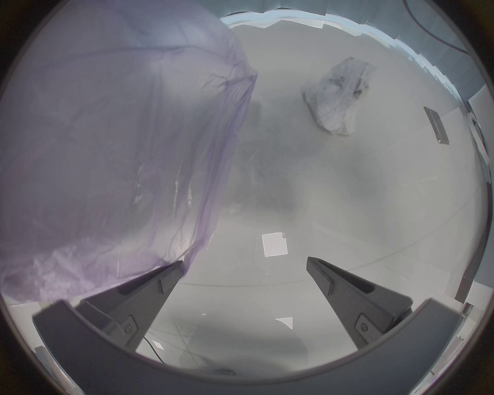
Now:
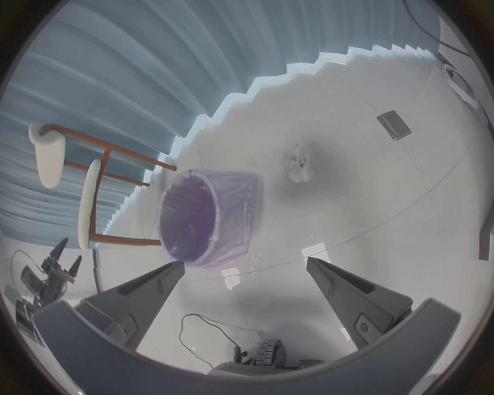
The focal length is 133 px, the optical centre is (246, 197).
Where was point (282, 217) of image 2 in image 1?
[283, 192]
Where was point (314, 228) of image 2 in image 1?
[342, 230]
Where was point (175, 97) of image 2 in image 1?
out of view
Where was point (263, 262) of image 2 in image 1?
[223, 276]
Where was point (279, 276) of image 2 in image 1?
[252, 305]
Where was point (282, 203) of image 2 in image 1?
[290, 162]
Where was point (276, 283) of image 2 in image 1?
[242, 314]
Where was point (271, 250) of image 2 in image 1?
[244, 256]
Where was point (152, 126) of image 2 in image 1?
out of view
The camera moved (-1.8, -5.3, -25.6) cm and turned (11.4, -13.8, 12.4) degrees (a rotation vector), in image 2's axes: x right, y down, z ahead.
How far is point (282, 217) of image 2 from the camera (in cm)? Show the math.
In image 1: (283, 192)
Lens distortion: small
With the camera's turn undone = (283, 192) rotated by (-11.4, 13.8, -12.4) degrees = (322, 207)
Parallax in x = 322 − 282 = 40 px
Pixels from centre = 322 − 246 = 76 px
Depth = (focal length × move right − pixels from centre × move ahead) / parallax = (133 × (-1.8) − 76 × (-25.6)) / 40 = (-239.4 − (-1945.6)) / 40 = 1706.2 / 40 = 42.7 cm
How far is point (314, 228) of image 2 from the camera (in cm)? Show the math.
In image 1: (342, 230)
Lens distortion: too large to triangulate
Depth ≈ 37.9 cm
